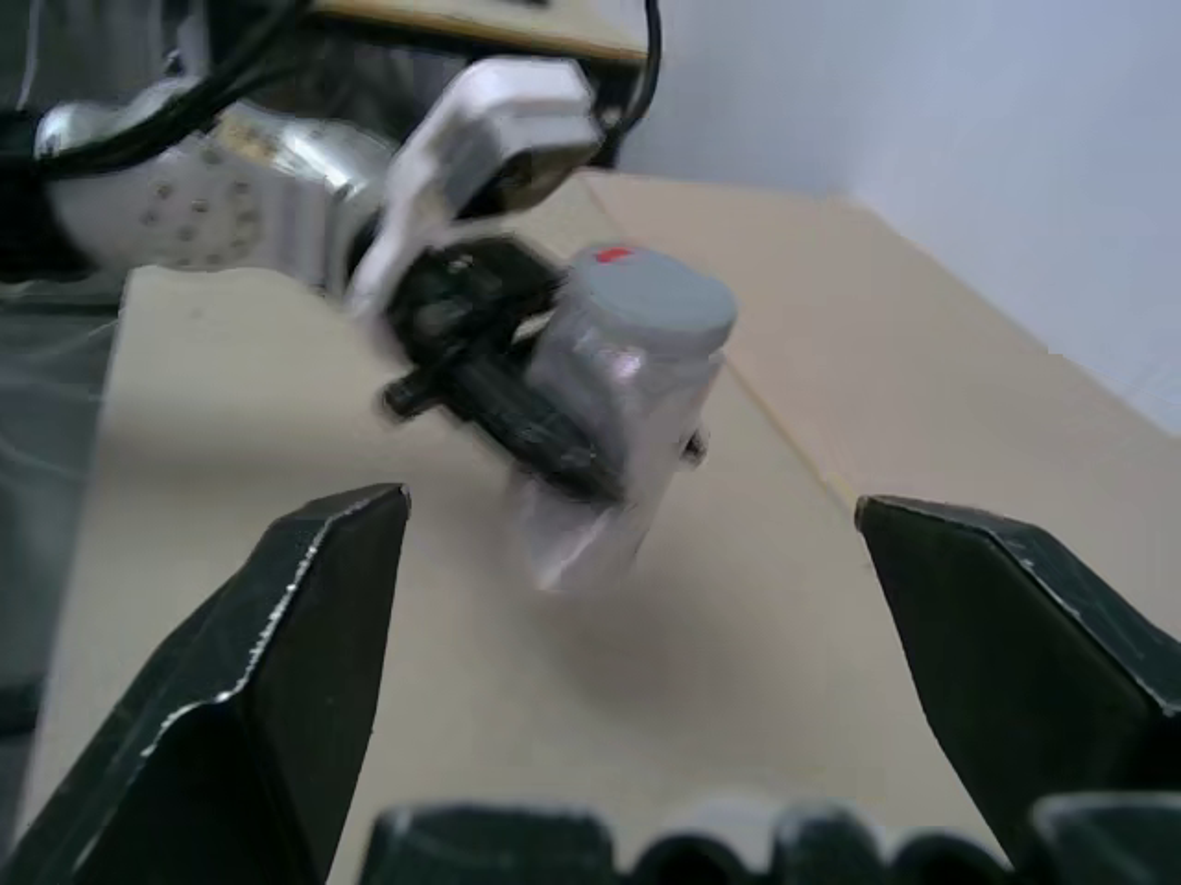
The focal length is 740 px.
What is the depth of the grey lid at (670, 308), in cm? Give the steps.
Physical size ~ 5.1 cm
Opposite edges: (573, 267), (727, 333)
Size in the image = sqrt((727 - 573)**2 + (333 - 267)**2) = 168 px
Distance from the camera = focal length * physical size / size in the image = 740 * 5.1 / 168 = 22.5 cm
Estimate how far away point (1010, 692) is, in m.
0.072
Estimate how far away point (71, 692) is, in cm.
25.9
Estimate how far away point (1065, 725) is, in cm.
6.5
